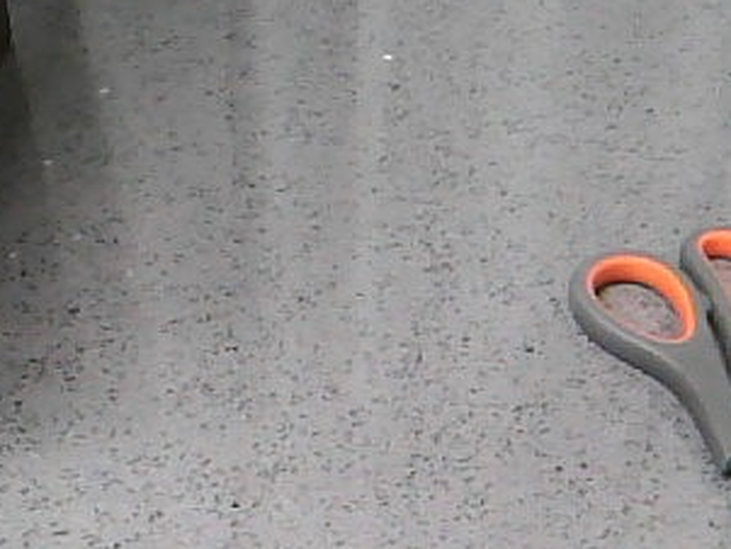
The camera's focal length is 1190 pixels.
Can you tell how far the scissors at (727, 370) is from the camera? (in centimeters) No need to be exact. Depth: 37 centimeters.
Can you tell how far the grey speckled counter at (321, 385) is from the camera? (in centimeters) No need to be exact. Depth: 36 centimeters.
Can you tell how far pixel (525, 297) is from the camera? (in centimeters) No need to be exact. Depth: 40 centimeters.
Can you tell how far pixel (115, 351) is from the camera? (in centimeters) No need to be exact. Depth: 37 centimeters.
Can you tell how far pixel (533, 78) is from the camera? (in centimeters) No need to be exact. Depth: 50 centimeters.
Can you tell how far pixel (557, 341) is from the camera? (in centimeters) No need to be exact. Depth: 38 centimeters.
